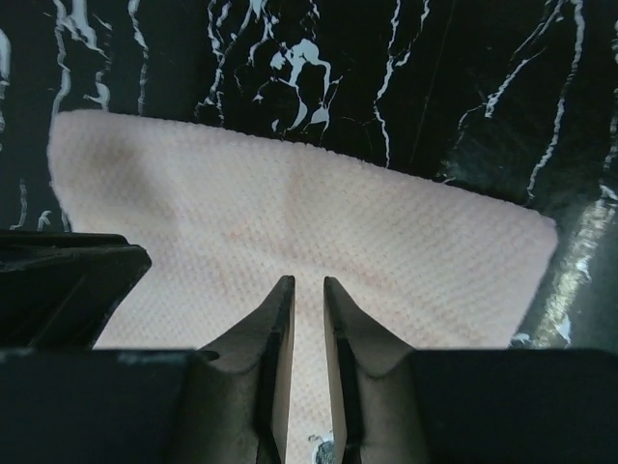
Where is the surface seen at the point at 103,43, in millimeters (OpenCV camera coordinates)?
(-114, -105, 204)

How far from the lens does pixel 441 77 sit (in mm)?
172

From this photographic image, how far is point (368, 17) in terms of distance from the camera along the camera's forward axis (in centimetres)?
17.2

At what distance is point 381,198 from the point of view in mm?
193

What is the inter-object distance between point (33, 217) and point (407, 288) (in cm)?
24.3

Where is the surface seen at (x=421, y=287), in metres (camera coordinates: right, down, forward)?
(0.057, 0.027, 0.200)

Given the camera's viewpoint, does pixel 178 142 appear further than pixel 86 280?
Yes

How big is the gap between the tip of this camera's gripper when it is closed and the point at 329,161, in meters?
0.073

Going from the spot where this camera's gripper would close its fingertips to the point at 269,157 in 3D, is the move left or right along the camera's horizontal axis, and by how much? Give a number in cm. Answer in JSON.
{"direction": "left", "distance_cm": 2.1}

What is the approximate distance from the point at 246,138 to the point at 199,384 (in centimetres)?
17.8

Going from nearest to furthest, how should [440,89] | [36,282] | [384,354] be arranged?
[384,354] → [36,282] → [440,89]

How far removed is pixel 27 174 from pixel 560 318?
0.322m

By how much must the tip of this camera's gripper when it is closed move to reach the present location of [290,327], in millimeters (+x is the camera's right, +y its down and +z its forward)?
(-5, 7, -37)

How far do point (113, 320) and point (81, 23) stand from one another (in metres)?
0.178

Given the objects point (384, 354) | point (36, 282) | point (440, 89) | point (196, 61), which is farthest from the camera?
point (196, 61)

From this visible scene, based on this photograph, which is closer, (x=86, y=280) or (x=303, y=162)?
(x=86, y=280)

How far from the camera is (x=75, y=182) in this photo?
226 millimetres

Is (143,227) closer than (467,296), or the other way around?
(467,296)

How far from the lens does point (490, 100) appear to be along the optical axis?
170 millimetres

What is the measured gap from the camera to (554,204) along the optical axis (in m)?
0.176

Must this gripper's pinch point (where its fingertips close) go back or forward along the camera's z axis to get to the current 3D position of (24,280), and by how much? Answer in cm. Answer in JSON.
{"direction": "back", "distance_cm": 2.2}

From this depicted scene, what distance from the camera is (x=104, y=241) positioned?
17.6cm

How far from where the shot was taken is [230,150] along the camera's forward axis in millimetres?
204

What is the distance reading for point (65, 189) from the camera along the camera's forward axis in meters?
0.230

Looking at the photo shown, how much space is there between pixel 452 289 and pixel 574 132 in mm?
91

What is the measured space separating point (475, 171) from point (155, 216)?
0.575 ft

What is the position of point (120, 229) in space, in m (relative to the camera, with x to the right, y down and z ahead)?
(-0.116, -0.004, 0.227)
